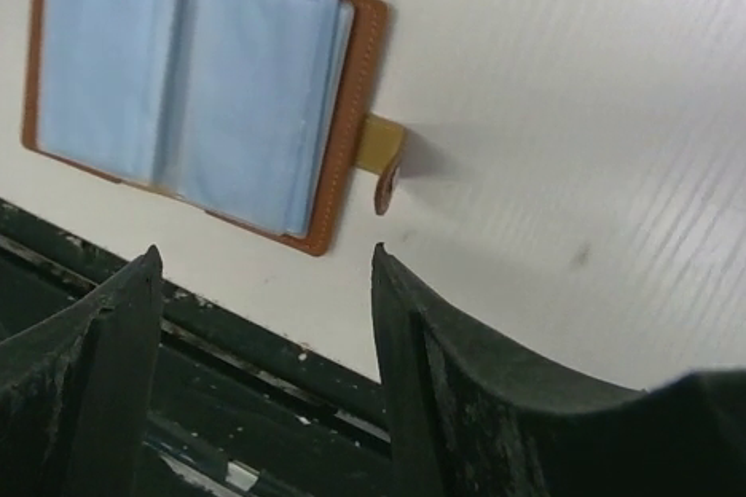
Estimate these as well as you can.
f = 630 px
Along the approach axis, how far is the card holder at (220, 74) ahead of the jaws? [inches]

4.4 inches.

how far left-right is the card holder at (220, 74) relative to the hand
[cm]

2.1 centimeters to the left.

